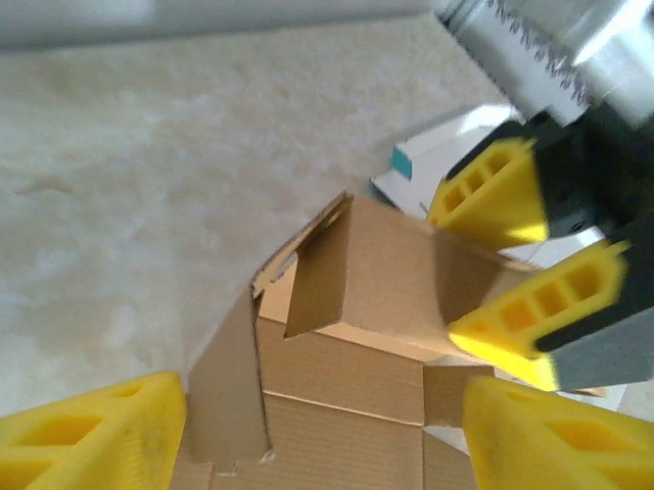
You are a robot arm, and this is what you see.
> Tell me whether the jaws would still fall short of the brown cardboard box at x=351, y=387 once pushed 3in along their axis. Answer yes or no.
yes
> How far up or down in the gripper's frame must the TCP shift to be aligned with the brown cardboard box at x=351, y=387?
down 5.4in
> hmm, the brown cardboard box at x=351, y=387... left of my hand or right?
right
